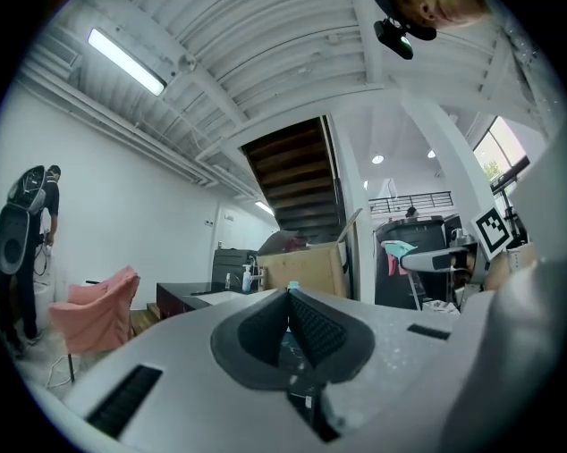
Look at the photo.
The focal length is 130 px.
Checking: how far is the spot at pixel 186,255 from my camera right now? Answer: about 7.0 feet
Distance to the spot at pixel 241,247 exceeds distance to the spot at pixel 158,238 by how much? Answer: about 5.7 feet
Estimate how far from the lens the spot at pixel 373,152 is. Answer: about 13.5 feet
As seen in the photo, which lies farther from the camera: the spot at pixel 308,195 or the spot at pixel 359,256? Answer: the spot at pixel 308,195
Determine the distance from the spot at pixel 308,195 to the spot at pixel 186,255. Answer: about 8.1 feet
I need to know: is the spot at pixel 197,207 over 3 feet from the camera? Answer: yes
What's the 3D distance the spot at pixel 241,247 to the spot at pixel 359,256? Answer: about 10.2 feet
